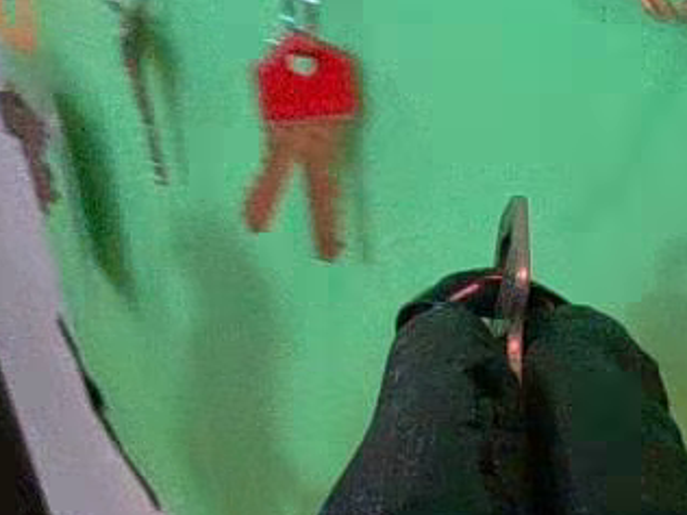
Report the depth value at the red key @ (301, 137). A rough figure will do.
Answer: Approximately 19 cm
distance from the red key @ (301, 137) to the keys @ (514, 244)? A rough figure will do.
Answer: Approximately 9 cm
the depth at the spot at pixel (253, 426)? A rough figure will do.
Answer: Approximately 30 cm
